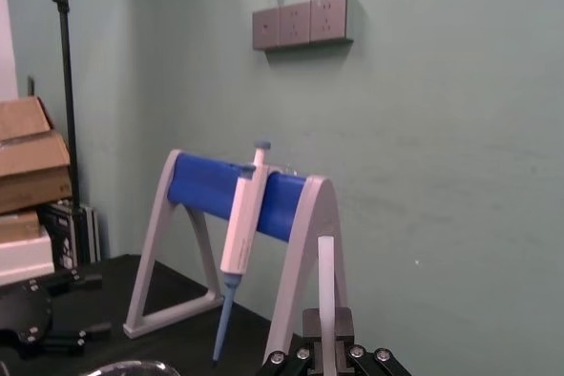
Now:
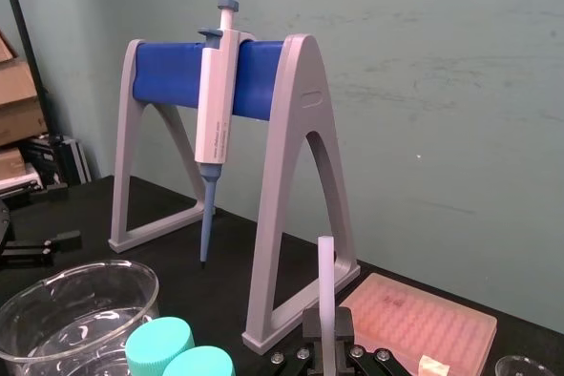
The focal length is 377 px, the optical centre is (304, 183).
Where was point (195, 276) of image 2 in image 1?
[202, 369]
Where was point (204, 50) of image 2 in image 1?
[239, 180]
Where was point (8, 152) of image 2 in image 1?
[26, 215]
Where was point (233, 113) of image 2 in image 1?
[257, 230]
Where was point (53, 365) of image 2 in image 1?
out of view
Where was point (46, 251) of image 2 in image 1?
[80, 342]
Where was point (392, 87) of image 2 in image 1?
[394, 197]
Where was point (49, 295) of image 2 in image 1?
out of view
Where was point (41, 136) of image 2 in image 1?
[60, 202]
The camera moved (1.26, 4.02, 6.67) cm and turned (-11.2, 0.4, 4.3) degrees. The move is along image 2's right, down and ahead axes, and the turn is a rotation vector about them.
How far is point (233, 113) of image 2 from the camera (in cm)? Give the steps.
In image 1: (257, 230)
Lens distortion: small
Corrected for the turn = (257, 230) rotated by (11.2, -0.4, -4.3) degrees = (255, 160)
Disparity in y = 160 - 113 = 47 px
Pixels from centre = 160 - 183 = -23 px
Depth = (focal length * move down - pixels from centre * move ahead) / disparity = (377 * 4.02 - (-23) * 6.67) / 47 = (1515.54 - (-153.41)) / 47 = 1668.95 / 47 = 35.5 cm
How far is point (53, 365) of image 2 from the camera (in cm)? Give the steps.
In image 1: out of view, so can't triangulate
Depth ≈ 19.8 cm
